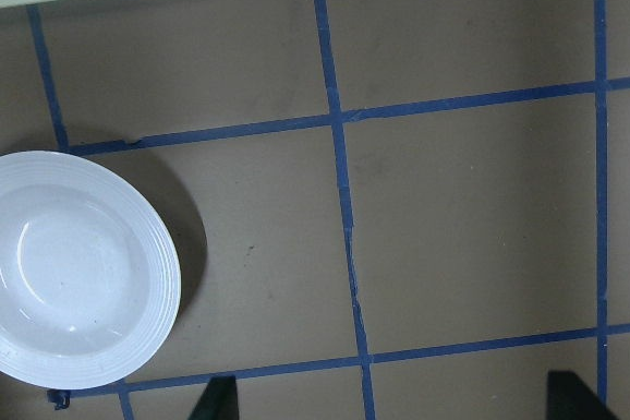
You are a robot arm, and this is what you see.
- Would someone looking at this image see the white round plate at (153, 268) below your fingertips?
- no
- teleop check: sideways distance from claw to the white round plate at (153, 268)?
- 19.1 centimetres left
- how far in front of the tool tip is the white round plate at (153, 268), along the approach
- 29.1 centimetres
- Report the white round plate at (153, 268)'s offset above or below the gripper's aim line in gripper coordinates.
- 2.9 centimetres down
